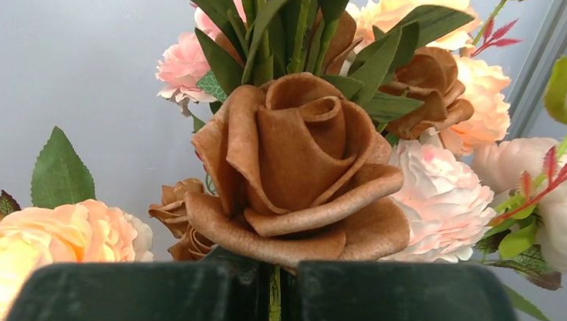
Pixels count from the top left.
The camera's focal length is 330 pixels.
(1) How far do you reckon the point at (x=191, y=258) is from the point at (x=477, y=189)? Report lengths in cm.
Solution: 15.0
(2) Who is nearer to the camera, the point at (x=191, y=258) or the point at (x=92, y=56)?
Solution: point at (x=191, y=258)
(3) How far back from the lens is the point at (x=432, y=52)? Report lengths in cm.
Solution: 14.1
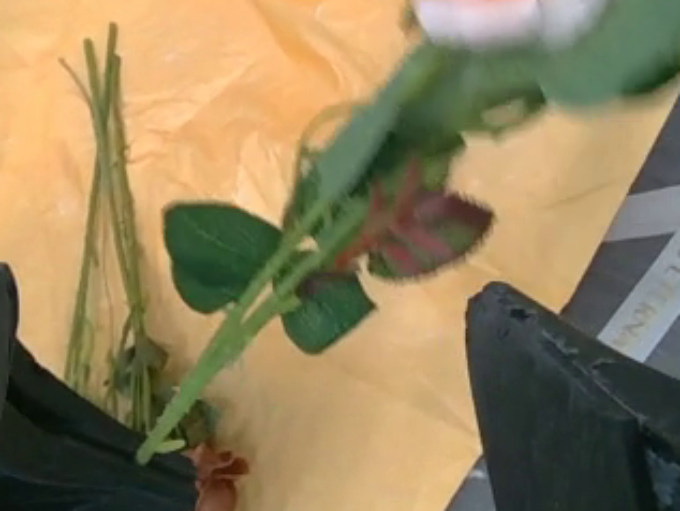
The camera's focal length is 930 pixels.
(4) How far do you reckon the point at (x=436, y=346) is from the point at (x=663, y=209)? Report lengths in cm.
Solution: 14.2
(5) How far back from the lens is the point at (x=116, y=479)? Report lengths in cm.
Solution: 31.1
